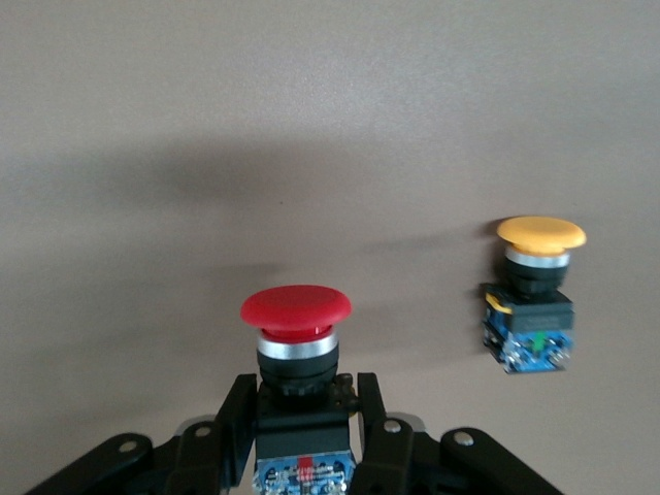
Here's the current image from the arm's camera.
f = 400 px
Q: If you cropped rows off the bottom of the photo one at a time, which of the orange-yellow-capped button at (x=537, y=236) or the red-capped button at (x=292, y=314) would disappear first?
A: the red-capped button
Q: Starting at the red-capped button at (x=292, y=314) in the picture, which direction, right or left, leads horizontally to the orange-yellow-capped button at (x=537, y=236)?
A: right
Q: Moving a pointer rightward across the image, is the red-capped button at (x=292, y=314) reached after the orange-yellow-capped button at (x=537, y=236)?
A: no
